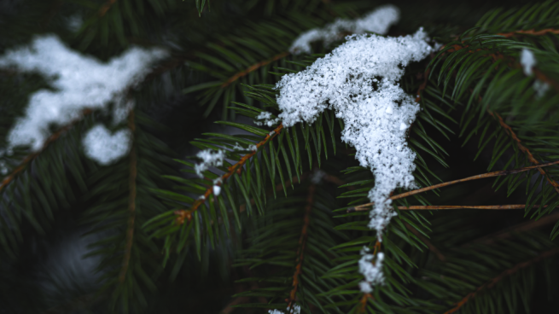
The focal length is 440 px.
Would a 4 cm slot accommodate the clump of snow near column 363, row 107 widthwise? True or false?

false

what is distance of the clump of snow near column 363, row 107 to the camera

15.9 cm

